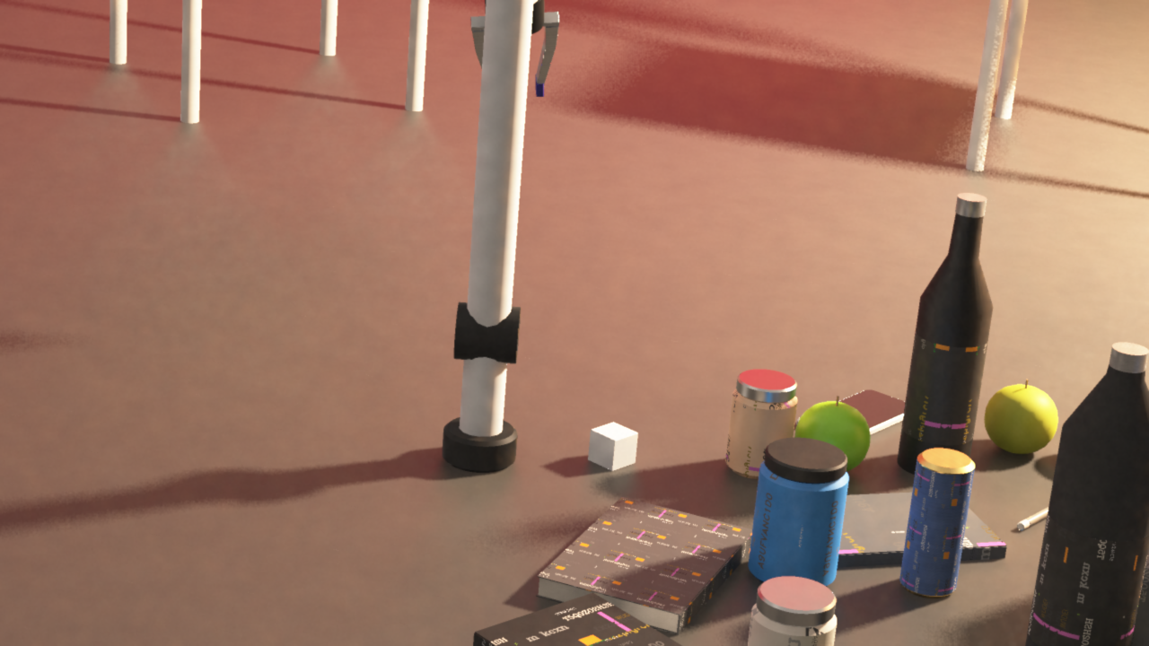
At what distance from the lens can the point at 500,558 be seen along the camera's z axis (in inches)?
81.08

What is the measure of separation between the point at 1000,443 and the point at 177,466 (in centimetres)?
88.2

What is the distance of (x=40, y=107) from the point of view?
11.192ft

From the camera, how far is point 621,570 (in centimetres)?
201.1

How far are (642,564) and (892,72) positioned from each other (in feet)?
7.44

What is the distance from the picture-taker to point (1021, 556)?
2155 millimetres

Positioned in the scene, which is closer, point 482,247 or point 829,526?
point 829,526

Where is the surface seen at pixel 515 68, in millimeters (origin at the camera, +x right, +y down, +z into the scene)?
(-56, -242, 2081)

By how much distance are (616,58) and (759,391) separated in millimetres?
1881

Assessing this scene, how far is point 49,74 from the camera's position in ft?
11.81

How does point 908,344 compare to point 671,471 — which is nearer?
point 671,471

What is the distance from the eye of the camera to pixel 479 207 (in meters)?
2.15

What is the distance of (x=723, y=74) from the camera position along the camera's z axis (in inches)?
157.17

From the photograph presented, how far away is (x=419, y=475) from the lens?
2221 mm

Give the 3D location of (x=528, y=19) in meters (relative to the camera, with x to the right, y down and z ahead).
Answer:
(-0.044, -0.287, 2.069)

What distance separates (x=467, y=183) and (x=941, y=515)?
1342mm

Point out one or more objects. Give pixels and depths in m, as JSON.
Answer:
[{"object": "jar", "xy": [793, 614], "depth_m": 1.693}]

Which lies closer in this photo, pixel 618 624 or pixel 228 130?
pixel 618 624
